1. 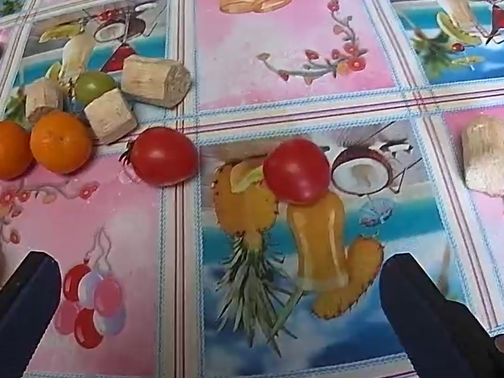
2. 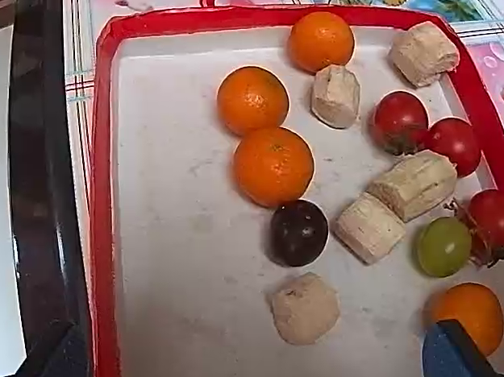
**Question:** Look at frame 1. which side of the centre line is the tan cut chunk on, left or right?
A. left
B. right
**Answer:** A

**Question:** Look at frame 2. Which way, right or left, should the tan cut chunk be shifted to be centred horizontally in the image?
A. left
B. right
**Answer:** A

